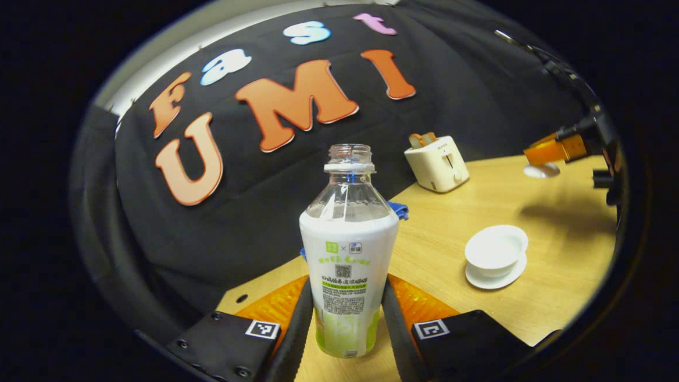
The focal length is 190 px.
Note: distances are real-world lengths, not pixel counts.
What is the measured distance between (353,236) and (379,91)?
2.568 feet

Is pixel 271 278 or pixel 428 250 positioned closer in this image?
pixel 428 250

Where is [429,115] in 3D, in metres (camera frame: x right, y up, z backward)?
(0.420, 0.412, -0.743)

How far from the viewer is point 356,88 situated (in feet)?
2.10

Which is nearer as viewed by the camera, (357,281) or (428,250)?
(357,281)

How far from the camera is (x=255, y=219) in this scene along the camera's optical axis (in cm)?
62.6

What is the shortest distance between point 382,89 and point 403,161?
1.202 ft

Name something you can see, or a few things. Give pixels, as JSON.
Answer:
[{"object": "uncapped water bottle", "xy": [348, 258]}, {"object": "white teacup", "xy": [495, 252]}]

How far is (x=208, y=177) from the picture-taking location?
56.8cm

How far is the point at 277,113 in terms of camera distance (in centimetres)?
58.8

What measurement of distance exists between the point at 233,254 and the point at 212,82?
0.82 metres

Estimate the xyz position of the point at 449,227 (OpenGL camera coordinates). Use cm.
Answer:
(25.1, -9.2, -36.7)

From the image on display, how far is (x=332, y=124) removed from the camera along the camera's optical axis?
2.112ft

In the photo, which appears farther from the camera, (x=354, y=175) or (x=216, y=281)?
(x=216, y=281)

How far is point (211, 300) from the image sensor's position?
1.857ft

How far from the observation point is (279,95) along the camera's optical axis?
0.57m

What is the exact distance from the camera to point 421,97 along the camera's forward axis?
72.0cm
